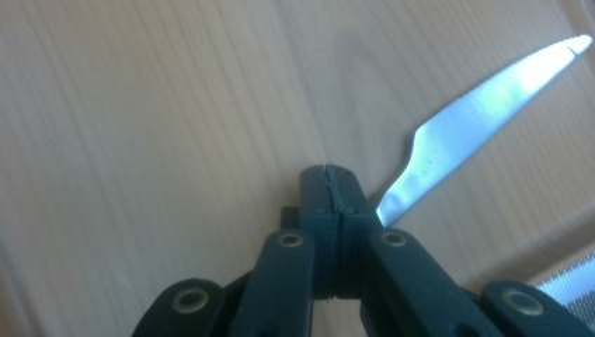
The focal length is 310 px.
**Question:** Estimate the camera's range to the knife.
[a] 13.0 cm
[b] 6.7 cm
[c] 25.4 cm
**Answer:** a

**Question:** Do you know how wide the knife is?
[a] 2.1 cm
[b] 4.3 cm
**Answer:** a

